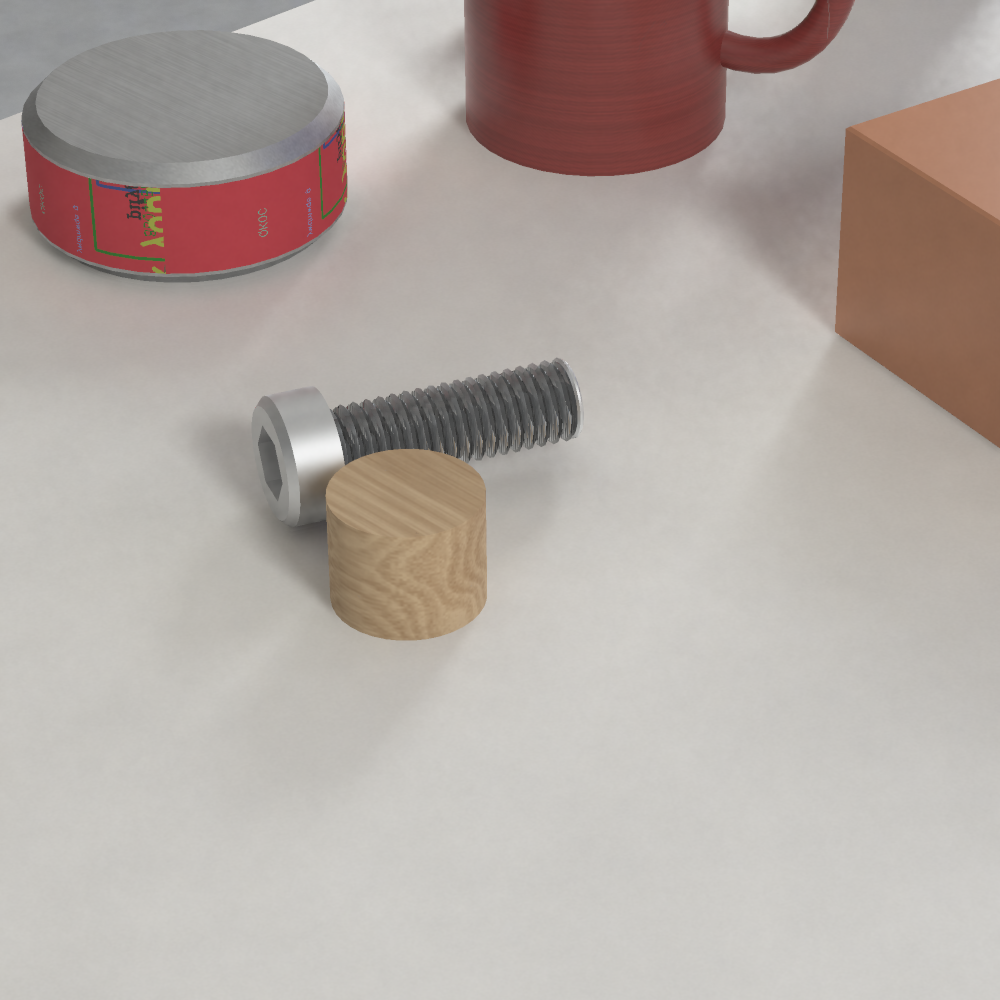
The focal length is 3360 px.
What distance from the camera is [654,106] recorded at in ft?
2.989

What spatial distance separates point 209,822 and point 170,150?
9.13 inches

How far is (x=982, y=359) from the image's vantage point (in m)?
0.797

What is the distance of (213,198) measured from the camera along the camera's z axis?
0.856 metres

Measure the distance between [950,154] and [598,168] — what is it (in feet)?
0.462

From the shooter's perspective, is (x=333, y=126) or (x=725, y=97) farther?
(x=725, y=97)

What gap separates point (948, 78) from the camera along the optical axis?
3.171ft

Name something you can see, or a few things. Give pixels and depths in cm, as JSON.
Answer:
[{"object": "can", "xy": [185, 155], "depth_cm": 85.7}]

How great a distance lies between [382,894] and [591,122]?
30.5 centimetres

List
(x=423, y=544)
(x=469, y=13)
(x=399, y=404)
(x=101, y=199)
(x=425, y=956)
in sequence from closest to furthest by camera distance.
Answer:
(x=425, y=956) → (x=423, y=544) → (x=399, y=404) → (x=101, y=199) → (x=469, y=13)

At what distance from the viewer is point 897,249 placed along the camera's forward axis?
0.813 metres

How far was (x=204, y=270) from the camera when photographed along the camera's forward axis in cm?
86.7

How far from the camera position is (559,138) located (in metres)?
0.914

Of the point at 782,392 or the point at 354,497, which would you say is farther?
the point at 782,392

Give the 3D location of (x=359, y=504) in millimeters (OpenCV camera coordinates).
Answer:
(-31, 1, 736)

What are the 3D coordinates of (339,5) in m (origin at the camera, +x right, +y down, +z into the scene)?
(-0.048, -0.149, 1.011)

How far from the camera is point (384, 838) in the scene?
0.684 metres

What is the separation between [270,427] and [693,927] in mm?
171
